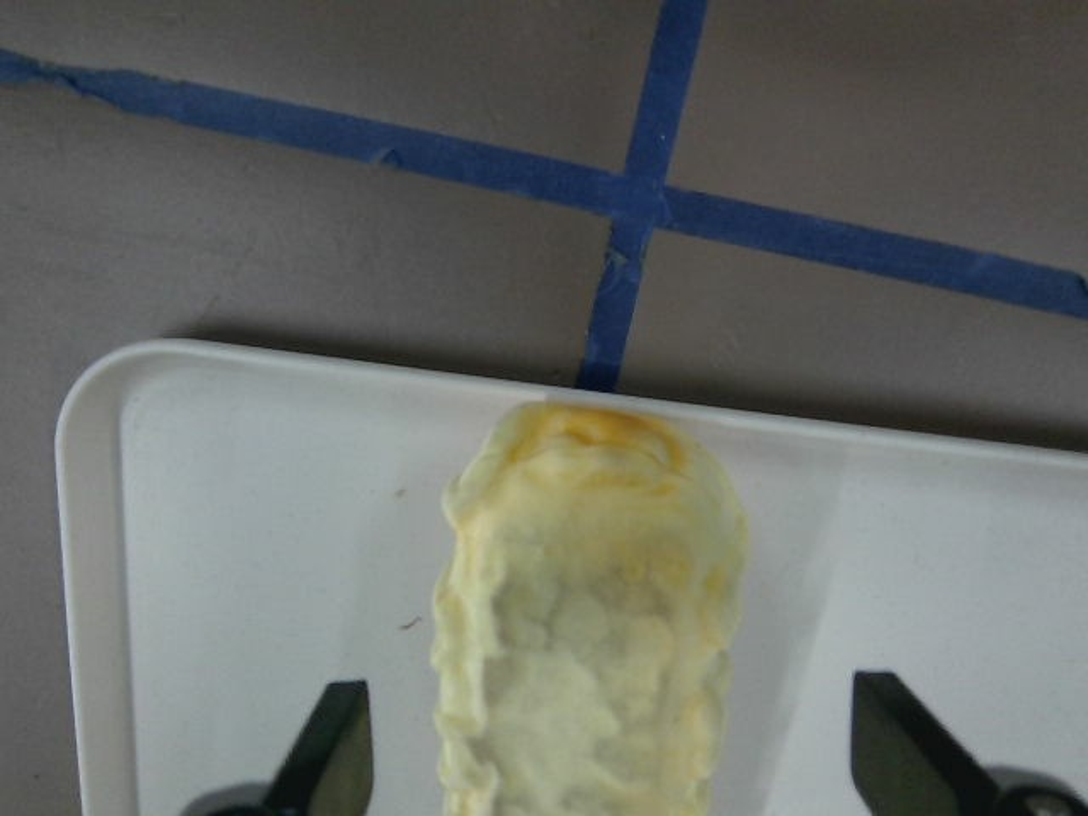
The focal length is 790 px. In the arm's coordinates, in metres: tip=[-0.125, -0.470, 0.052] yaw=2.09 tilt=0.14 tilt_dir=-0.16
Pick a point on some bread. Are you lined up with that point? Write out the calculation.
Bread: at (587, 590)
Going straight down, the gripper lands at: (606, 668)
Gap right in the picture ≈ -0.004 m
Gap up in the picture ≈ 0.017 m
Picture right, in the arm's axes = (cos(yaw), sin(yaw)) = (cos(2.09), sin(2.09)) = (-0.496, 0.868)
Picture up, in the arm's axes = (-sin(yaw), cos(yaw)) = (-0.868, -0.496)
Move = gap right * picture right + gap up * picture up = -0.004 * (-0.496, 0.868) + 0.017 * (-0.868, -0.496) = (-0.013, -0.012) m
Goal = tip + move = (-0.125, -0.470) + (-0.013, -0.012) = (-0.138, -0.482) m
Length of the move = sqrt((-0.013)^2 + (-0.012)^2) = 0.018 m
Lined up (within 0.02 m)? 0.018 < 0.02, so yes
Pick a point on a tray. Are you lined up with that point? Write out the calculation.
Tray: at (255, 534)
Going straight down, the gripper lands at: (606, 668)
Gap right in the picture ≈ -0.097 m
Gap up in the picture ≈ 0.012 m
Picture right, in the arm's axes = (cos(yaw), sin(yaw)) = (cos(2.09), sin(2.09)) = (-0.496, 0.868)
Picture up, in the arm's axes = (-sin(yaw), cos(yaw)) = (-0.868, -0.496)
Move = gap right * picture right + gap up * picture up = -0.097 * (-0.496, 0.868) + 0.012 * (-0.868, -0.496) = (0.038, -0.090) m
Goal = tip + move = (-0.125, -0.470) + (0.038, -0.090) = (-0.087, -0.560) m
Length of the move = sqrt(0.038^2 + (-0.090)^2) = 0.098 m
Lined up (within 0.02 m)? 0.098 >= 0.02, so no
